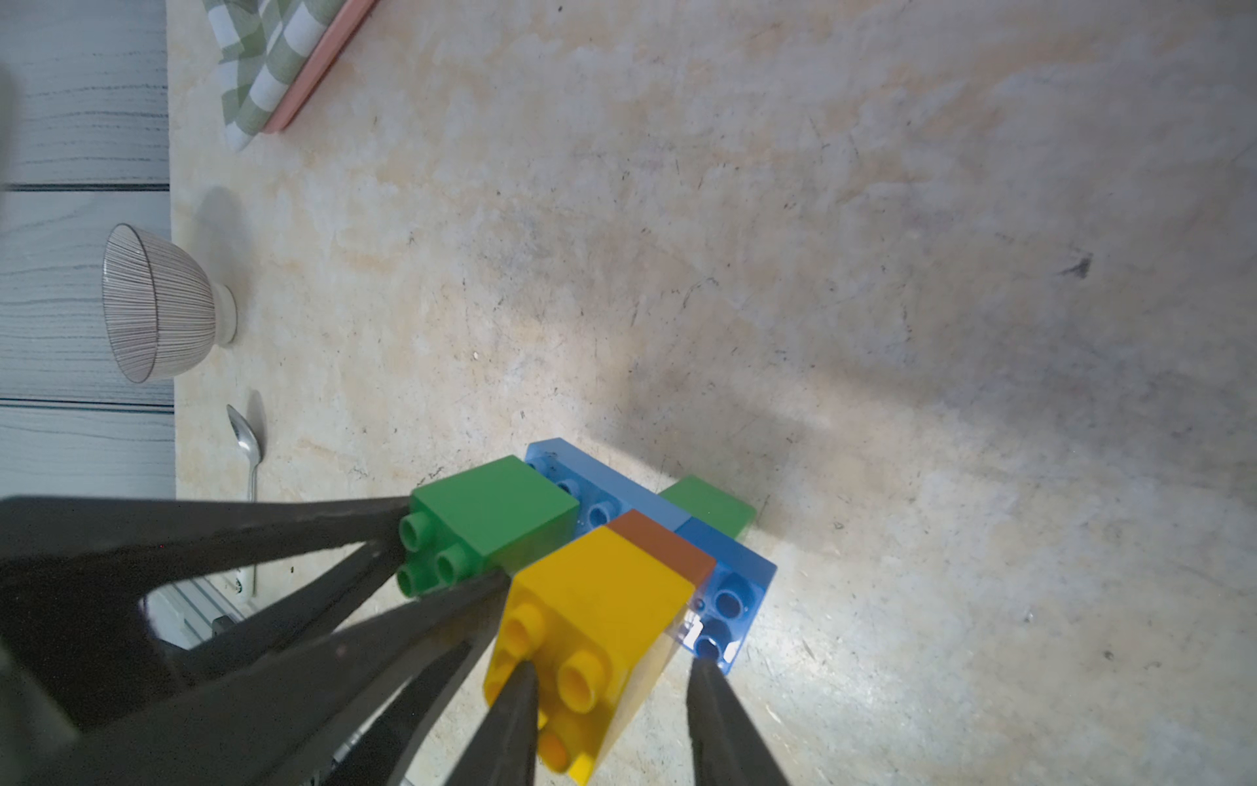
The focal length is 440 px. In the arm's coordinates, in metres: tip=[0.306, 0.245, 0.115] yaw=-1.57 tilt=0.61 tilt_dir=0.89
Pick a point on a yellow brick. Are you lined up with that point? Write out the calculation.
Yellow brick: at (596, 604)
Where the gripper would land if lowered vertically: (624, 668)
Error right in the picture ≈ -0.002 m
Error up in the picture ≈ 0.017 m
Picture right, in the arm's axes = (cos(yaw), sin(yaw)) = (cos(-1.57), sin(-1.57)) = (0.001, -1.000)
Picture up, in the arm's axes = (-sin(yaw), cos(yaw)) = (1.000, 0.001)
Move = error right × picture right + error up × picture up = -0.002 × (0.001, -1.000) + 0.017 × (1.000, 0.001) = (0.017, 0.002) m
Target = tip + move = (0.306, 0.245) + (0.017, 0.002) = (0.323, 0.247) m
Distance to move = √(0.017² + 0.002²) = 0.017 m
Lined up (within 0.02 m)? 0.017 < 0.02, so yes
